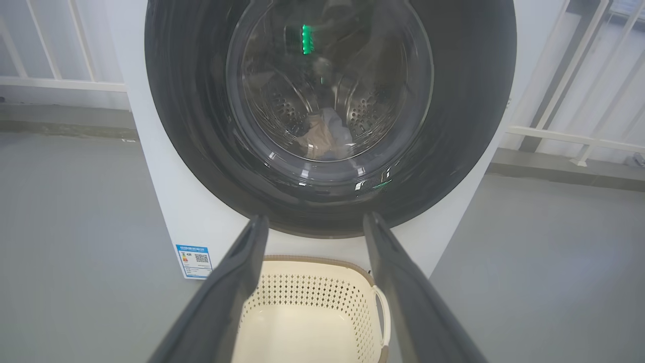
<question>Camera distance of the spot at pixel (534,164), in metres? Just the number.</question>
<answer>1.116</answer>
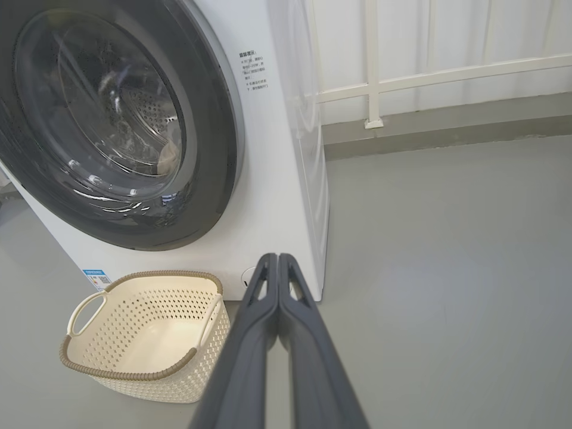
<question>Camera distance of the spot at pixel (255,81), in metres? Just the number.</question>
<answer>0.361</answer>
